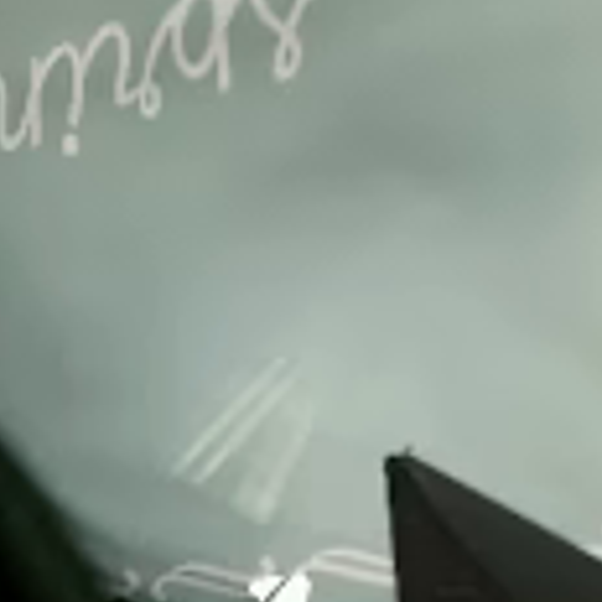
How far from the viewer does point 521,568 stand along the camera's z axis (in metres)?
0.15

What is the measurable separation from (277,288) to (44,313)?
57 mm

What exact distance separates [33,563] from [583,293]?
139 millimetres

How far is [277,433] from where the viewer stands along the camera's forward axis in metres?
0.25

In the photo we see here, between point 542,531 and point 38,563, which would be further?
point 38,563

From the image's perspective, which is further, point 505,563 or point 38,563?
point 38,563

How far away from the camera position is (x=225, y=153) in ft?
0.74

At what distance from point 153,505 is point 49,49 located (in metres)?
0.10

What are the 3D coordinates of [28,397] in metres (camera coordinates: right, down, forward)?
(-0.062, 0.022, 0.269)

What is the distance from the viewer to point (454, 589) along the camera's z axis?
0.561 ft

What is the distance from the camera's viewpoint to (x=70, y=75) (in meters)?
0.23

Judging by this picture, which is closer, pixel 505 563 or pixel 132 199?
pixel 505 563

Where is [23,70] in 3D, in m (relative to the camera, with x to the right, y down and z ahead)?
(-0.056, -0.047, 0.236)

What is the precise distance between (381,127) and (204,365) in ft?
0.22

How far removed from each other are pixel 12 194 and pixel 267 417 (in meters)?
0.07

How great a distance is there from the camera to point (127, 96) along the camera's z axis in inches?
9.05

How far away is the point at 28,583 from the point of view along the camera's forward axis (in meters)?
0.27

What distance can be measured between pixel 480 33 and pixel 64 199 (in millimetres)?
92

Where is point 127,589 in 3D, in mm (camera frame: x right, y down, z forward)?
(-41, 68, 280)

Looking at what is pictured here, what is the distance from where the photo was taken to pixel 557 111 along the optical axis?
0.666 ft

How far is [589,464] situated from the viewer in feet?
0.74
